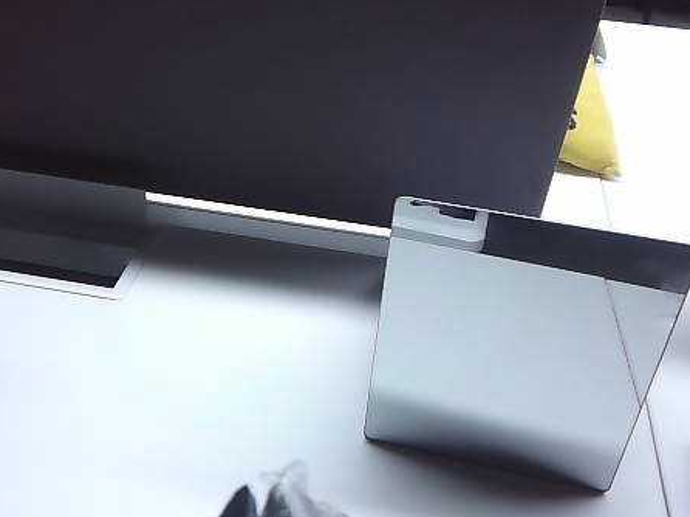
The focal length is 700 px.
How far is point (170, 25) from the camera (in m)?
0.676
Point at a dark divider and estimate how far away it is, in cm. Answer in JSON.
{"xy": [211, 50], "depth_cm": 68.6}
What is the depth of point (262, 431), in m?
0.598
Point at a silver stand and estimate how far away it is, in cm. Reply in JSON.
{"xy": [519, 342], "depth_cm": 50.8}
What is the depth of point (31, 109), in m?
0.767
